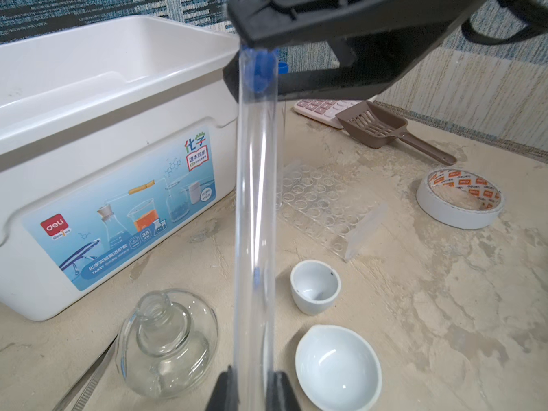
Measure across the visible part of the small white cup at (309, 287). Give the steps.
Real span ≈ 4.8 cm
Edge pixels: (292, 296), (337, 273)
Apparent span = sqrt((337 - 292)^2 + (296 - 273)^2) = 51 px
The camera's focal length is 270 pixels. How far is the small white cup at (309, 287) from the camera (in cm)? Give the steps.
Depth = focal length * real span / apparent span = 270 * 4.8 / 51 = 25.4 cm
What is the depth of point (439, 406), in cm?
21.4
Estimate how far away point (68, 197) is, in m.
0.218
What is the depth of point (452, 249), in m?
0.315
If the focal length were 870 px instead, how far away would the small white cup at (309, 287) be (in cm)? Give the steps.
Depth = focal length * real span / apparent span = 870 * 4.8 / 51 = 81.9 cm
